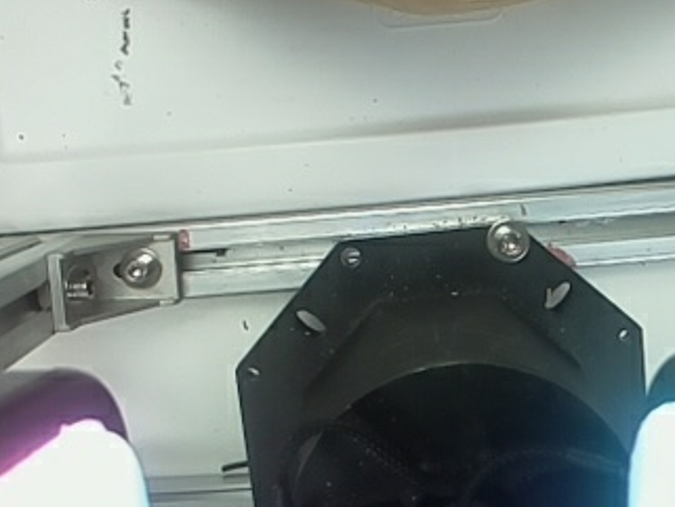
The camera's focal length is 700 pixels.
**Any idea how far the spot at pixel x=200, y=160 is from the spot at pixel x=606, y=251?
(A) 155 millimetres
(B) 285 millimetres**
(A)

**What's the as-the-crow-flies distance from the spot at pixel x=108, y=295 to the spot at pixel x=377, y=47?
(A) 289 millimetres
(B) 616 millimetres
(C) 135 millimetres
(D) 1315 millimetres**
(C)

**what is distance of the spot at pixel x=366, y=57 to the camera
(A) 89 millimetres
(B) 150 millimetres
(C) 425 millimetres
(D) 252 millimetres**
(D)

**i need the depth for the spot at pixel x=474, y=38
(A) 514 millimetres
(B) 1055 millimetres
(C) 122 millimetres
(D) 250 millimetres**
(D)

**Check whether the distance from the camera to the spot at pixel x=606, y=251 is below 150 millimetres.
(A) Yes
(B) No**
(B)

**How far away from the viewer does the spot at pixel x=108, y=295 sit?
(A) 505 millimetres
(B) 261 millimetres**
(B)

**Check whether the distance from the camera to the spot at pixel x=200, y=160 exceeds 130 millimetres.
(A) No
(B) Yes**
(B)

